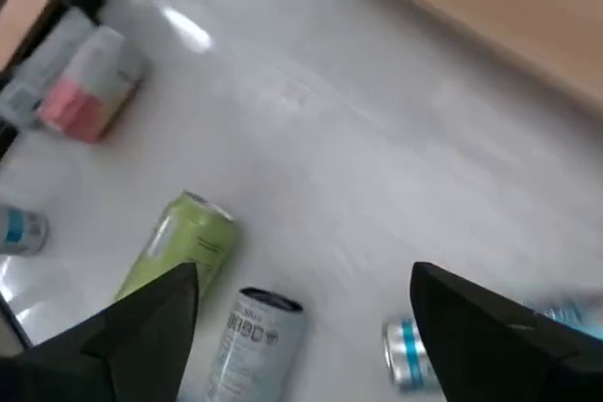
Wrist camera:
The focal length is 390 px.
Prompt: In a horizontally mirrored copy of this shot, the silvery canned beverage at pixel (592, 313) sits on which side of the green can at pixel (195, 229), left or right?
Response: Left.

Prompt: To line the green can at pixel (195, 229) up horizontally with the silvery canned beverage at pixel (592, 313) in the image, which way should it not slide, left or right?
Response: Left.

